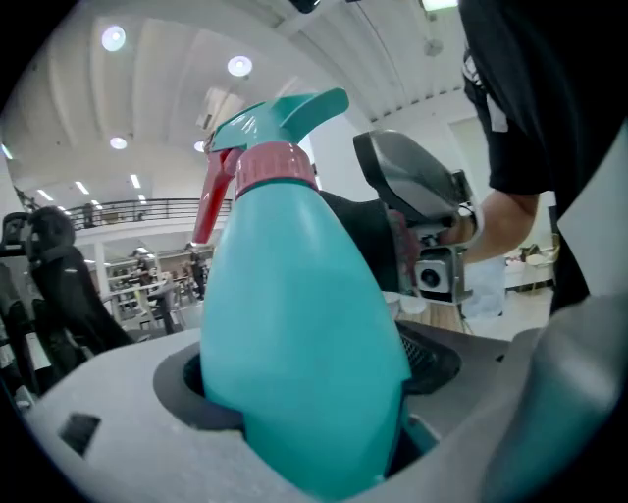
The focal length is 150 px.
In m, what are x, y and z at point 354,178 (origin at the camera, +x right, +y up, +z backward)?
(0.693, 1.249, -2.342)

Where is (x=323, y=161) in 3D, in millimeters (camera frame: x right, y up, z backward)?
(178, 1773, -2667)

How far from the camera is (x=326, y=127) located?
2.462 meters

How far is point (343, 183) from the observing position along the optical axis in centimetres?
248.5

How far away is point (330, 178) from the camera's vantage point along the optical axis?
2.644 meters

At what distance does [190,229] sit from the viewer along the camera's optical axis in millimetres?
4409

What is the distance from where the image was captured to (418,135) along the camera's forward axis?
5.087 ft

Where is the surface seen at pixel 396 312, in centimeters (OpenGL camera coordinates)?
(89.8, -67.4, -142.0)

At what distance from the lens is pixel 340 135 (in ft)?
7.622

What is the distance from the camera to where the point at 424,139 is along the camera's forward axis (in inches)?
60.05

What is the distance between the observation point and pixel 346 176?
7.962ft

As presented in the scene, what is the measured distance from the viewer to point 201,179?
451.9 cm
